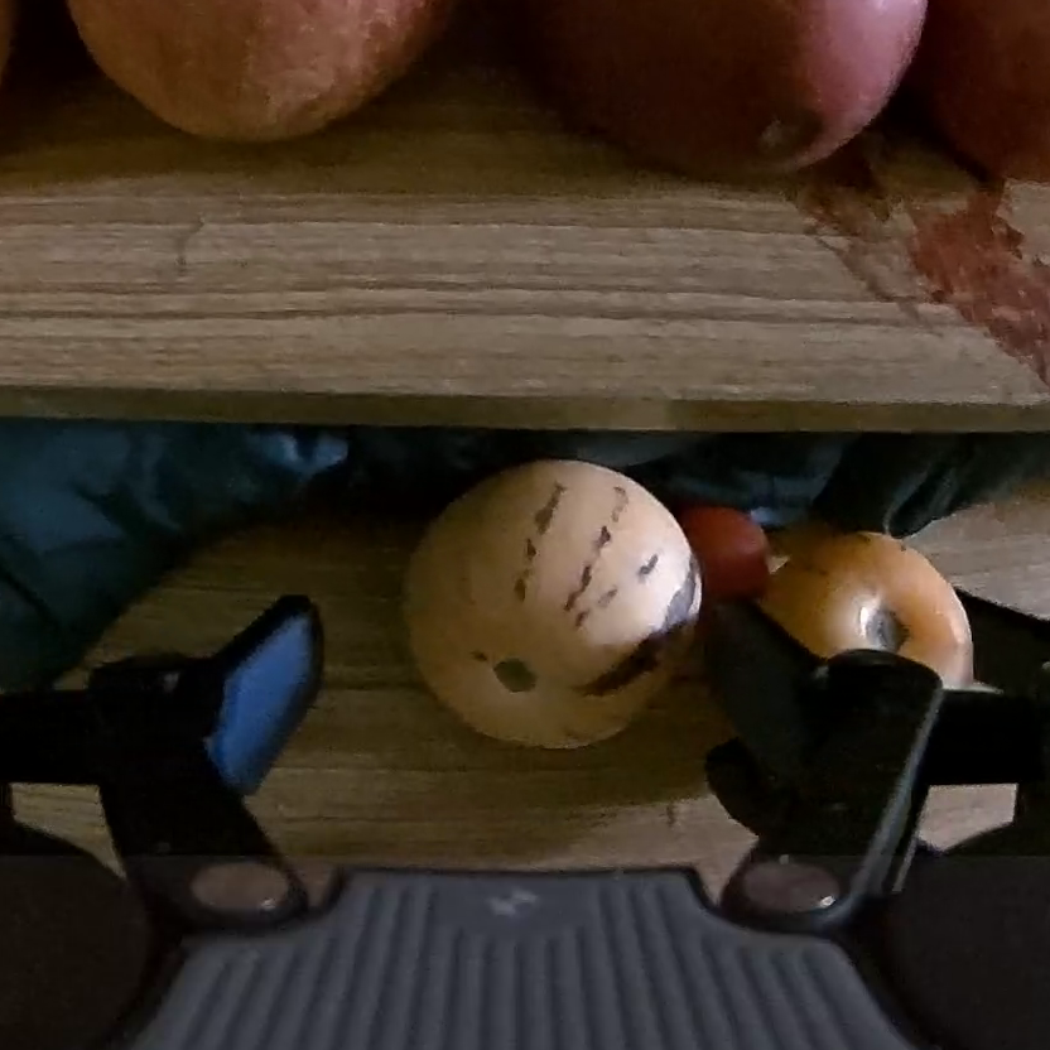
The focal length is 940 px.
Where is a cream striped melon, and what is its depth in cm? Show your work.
Location: (552, 605)
Edges: (450, 503), (650, 703)
Size in the image = √((650 - 450)² + (703 - 503)²) = 283 px
True size ≈ 4.7 cm
Distance = focal length × true size / size in the image = 940 × 4.7 / 283 = 15.6 cm
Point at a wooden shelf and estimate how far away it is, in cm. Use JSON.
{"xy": [380, 283], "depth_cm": 14.2}
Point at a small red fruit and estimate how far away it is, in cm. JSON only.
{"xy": [726, 543], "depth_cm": 18.0}
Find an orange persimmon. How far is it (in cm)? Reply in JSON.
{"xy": [866, 605], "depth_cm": 15.8}
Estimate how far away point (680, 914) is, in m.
0.057
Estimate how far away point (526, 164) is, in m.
0.155
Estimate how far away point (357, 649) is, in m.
0.181
